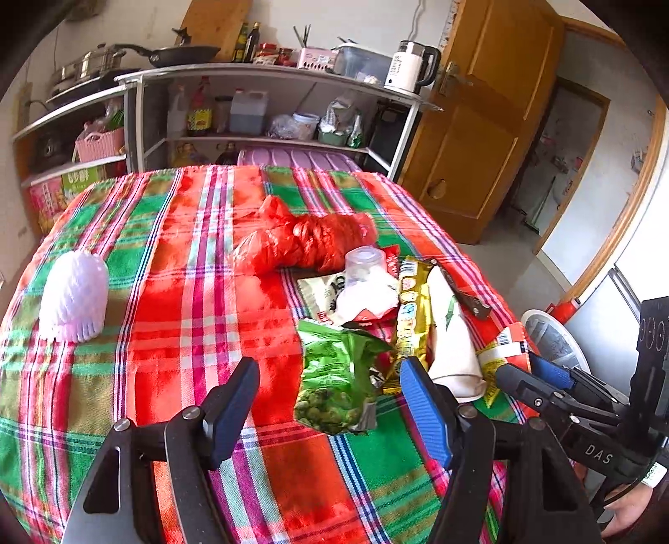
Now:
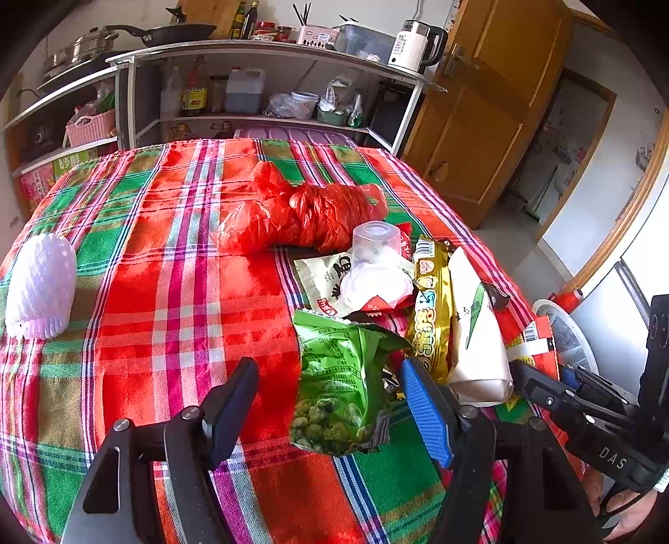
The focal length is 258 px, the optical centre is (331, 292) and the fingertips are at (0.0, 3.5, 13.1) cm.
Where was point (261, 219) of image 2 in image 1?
[270, 245]
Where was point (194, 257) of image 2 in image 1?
[212, 276]
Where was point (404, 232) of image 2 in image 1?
[392, 254]
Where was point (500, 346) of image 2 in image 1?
[469, 348]
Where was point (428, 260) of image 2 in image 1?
[411, 278]
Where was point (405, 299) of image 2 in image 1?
[390, 311]
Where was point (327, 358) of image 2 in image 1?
[324, 358]
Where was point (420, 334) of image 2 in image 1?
[402, 339]
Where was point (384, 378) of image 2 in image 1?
[372, 376]
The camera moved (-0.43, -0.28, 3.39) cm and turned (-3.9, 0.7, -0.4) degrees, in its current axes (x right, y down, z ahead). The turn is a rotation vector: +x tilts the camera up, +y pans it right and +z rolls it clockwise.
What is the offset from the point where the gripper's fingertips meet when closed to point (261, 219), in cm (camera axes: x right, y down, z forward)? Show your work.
In image 1: (270, 245)
Lens distortion: small
Corrected for the turn = (270, 245) rotated by (3.9, -0.7, 0.4) degrees = (266, 226)
Parallax in y = 226 - 219 = 7 px, too small to triangulate
Estimated depth ≈ 15.7 cm
Right of the camera ≈ -4.5 cm
Down from the camera ≈ -4.8 cm
Offset = (right, down, depth) - fingertips = (-4.5, -4.8, 15.7) - (0.0, 3.5, 13.1) = (-4.5, -8.3, 2.6) cm
Is that point where the fingertips would close? no
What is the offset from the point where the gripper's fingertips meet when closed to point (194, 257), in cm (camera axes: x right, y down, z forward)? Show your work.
In image 1: (212, 276)
Lens distortion: too large to triangulate
Estimated depth ≈ 16.3 cm
Right of the camera ≈ -9.8 cm
Down from the camera ≈ -2.5 cm
Offset = (right, down, depth) - fingertips = (-9.8, -2.5, 16.3) - (0.0, 3.5, 13.1) = (-9.8, -6.0, 3.2) cm
Is that point where the fingertips would close? no
